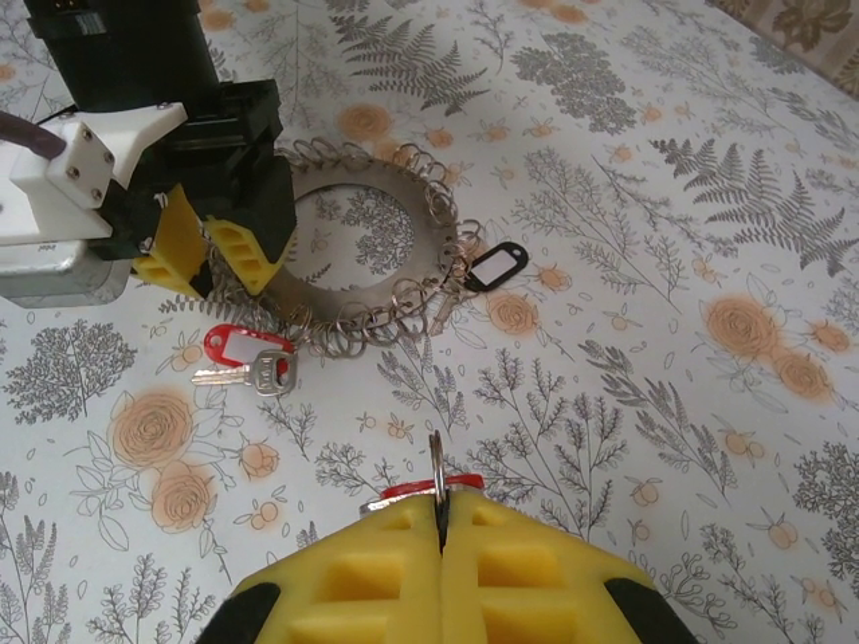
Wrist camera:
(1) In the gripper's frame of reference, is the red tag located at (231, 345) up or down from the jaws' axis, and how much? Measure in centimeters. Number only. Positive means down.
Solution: 6.0
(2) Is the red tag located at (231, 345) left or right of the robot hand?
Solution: left
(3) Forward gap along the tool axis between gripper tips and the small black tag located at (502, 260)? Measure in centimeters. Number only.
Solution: 24.5
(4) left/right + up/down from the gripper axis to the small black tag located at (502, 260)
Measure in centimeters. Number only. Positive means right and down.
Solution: 4.4, 3.3
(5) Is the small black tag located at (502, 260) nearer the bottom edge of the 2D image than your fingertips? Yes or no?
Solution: no
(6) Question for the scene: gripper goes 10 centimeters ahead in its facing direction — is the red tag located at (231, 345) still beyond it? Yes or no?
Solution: yes
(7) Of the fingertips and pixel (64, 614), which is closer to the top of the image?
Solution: the fingertips
